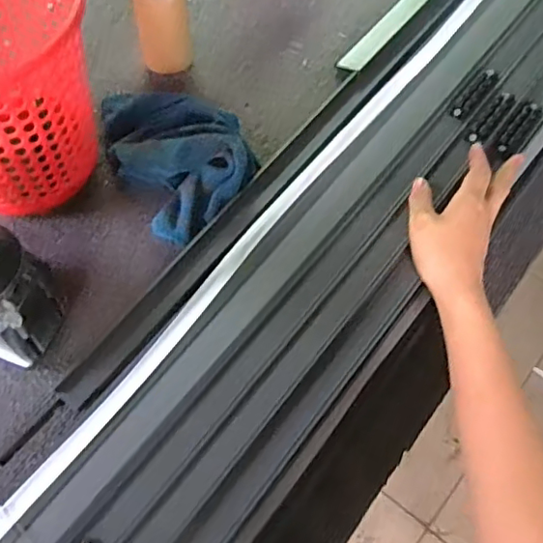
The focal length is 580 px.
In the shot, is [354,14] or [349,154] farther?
[354,14]

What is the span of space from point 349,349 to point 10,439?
295 millimetres

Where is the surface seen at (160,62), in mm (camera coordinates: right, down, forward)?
(-127, -235, 667)

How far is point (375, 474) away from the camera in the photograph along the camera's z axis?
18.83 inches

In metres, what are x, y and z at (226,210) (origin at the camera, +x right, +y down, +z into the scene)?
(-0.046, -0.060, 0.584)

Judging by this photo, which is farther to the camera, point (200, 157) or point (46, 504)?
point (200, 157)

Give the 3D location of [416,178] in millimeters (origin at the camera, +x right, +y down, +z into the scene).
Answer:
(130, -83, 545)

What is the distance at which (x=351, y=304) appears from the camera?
483 mm

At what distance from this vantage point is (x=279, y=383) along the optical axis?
0.44 metres

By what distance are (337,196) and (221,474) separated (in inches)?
10.82

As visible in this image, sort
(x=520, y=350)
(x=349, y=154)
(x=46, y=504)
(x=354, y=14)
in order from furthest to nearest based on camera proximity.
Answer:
(x=520, y=350) > (x=354, y=14) > (x=349, y=154) > (x=46, y=504)

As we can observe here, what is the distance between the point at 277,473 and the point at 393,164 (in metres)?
0.31

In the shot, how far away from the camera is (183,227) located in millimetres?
571

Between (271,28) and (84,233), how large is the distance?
0.36m

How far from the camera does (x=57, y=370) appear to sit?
499mm

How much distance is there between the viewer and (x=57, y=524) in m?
0.39

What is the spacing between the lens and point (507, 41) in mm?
660

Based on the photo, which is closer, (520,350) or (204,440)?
(204,440)

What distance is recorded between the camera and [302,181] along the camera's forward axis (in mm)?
562

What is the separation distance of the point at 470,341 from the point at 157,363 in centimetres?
24.6

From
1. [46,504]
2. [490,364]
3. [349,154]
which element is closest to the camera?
[46,504]

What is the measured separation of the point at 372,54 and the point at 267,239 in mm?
302

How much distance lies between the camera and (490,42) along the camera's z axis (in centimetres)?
66.1
